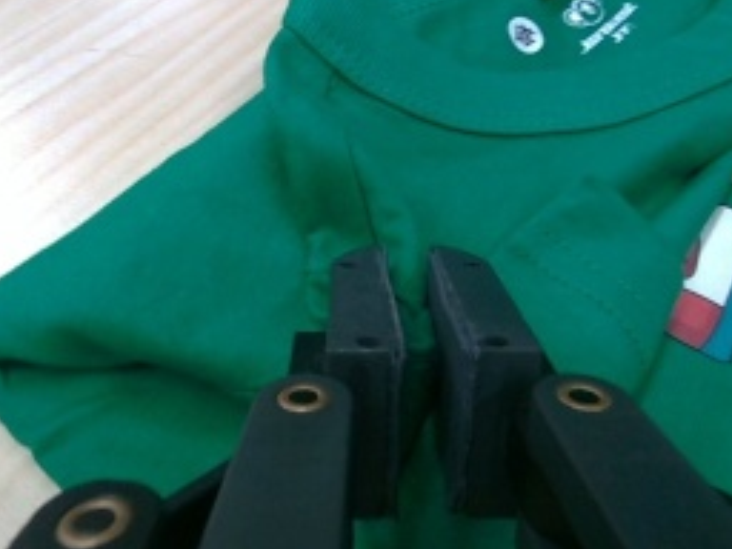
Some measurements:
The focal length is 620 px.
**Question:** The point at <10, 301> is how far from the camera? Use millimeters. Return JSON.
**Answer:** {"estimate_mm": 112}

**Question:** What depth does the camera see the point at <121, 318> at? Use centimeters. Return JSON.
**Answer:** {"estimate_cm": 10.7}

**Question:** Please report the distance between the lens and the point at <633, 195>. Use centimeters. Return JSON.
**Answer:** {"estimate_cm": 12.6}

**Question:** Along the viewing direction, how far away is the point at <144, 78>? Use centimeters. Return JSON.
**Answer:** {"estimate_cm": 17.8}

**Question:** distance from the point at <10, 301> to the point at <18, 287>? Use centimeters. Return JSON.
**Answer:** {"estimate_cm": 0.4}

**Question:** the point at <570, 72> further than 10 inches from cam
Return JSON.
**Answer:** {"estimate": false}

